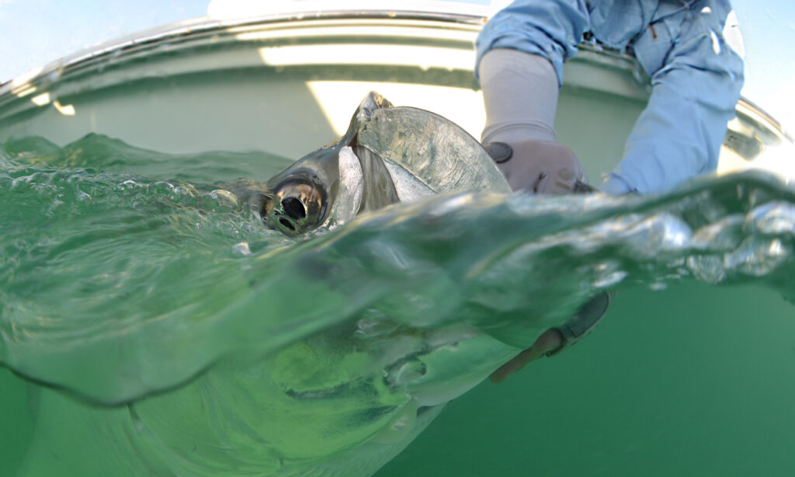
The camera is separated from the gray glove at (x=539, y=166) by 27.6 inches.
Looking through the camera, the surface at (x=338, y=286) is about 18.7 inches away.
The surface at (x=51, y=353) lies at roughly 20.2 inches from the camera.
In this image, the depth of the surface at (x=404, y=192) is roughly 22.9 inches.
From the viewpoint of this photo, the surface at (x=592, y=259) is 18.0 inches away.
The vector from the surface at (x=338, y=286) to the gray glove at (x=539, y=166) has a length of 11.7 inches.
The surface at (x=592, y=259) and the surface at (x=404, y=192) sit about 6.8 inches from each other.
